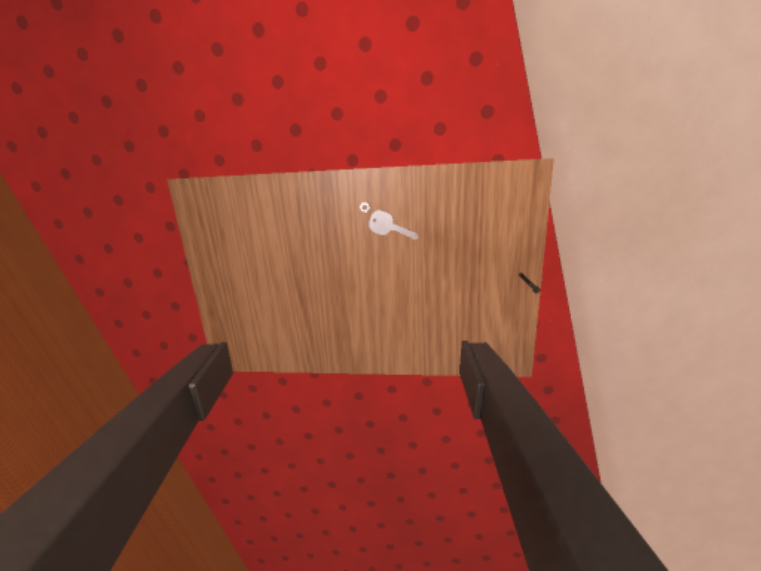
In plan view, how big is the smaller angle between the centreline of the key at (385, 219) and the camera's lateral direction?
21 degrees.

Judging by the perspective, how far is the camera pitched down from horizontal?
69 degrees.

